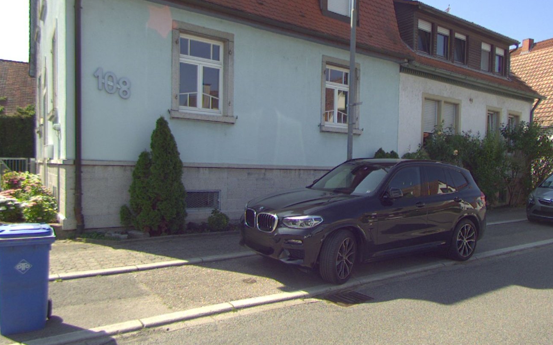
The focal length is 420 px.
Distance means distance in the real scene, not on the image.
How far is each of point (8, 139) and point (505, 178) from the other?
3770cm

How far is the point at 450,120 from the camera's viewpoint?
1493 centimetres

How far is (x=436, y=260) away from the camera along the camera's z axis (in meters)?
6.88

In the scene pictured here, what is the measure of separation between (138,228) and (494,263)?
20.4ft

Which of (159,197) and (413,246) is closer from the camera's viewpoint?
(413,246)

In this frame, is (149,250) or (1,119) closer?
(149,250)

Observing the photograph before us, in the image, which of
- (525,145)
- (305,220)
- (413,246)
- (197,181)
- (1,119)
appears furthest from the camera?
(1,119)

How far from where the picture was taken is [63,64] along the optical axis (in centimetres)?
761

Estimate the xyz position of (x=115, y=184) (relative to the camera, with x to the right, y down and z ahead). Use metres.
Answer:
(-3.10, 0.22, 8.17)

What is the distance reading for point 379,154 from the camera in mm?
11829

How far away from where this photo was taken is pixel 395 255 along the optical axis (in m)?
7.06

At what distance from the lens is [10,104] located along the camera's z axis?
123 feet

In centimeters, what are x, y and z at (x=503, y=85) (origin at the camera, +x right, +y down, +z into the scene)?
(872, -320, 1600)

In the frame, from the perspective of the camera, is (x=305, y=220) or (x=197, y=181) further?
(x=197, y=181)

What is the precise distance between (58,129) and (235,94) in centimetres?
369

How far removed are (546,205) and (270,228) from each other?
31.6ft

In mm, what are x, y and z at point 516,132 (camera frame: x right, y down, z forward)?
(10076, -1619, 17476)

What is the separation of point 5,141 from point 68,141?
34.5 m

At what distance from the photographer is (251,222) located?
586 centimetres

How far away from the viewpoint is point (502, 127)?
16059 millimetres

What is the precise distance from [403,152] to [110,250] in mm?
9340

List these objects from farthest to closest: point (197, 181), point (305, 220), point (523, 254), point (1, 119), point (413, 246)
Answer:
point (1, 119), point (197, 181), point (523, 254), point (413, 246), point (305, 220)

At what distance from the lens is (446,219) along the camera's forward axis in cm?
686
